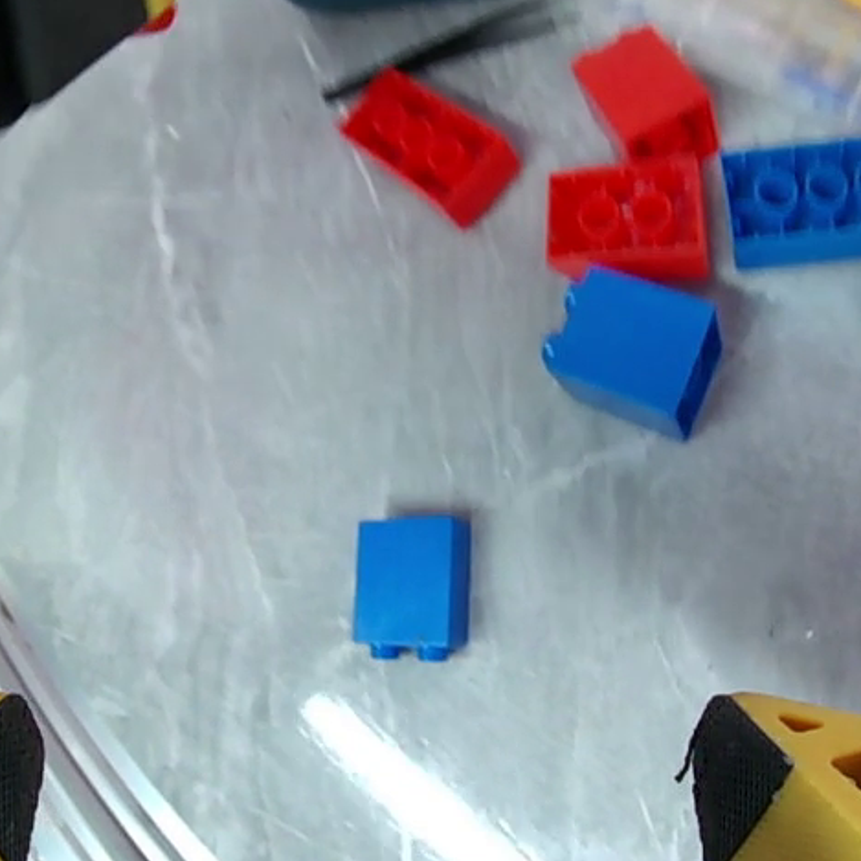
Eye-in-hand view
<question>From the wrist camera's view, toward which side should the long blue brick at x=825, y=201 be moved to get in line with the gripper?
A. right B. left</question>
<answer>B. left</answer>
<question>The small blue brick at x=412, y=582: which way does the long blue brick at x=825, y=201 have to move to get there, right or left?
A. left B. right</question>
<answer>A. left</answer>
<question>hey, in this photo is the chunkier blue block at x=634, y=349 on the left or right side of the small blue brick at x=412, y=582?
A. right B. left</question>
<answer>A. right</answer>
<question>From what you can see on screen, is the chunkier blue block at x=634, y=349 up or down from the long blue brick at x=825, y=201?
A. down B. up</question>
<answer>A. down</answer>
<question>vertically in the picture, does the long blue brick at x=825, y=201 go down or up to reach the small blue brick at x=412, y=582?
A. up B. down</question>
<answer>B. down</answer>
